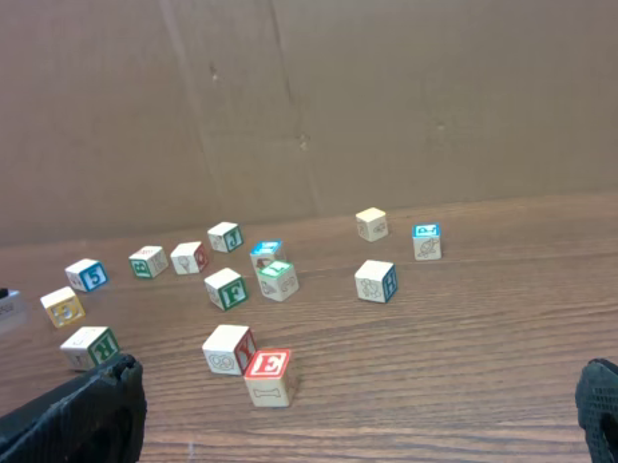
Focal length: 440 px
### Is it wrong to say that the top cube near (x=372, y=229) sits left of the pale wooden cube near (x=230, y=343) from the camera's point of view?
(1) yes (2) no
(1)

### A rope from the camera is just long enough to reach the pale wooden cube near (x=230, y=343). Would it reach the top cube near (x=372, y=229) too?
(1) yes (2) no
(2)

### If an editor dragged the two together until they overlapped, respecting occlusion by depth, which of the pale wooden cube near (x=230, y=343) or the top cube near (x=372, y=229) would stay fully visible?
(1) the pale wooden cube (2) the top cube
(1)

### If the top cube near (x=372, y=229) were moved to the other side of the pale wooden cube near (x=230, y=343), which way would it travel in the picture, right or left?
(1) right (2) left
(2)

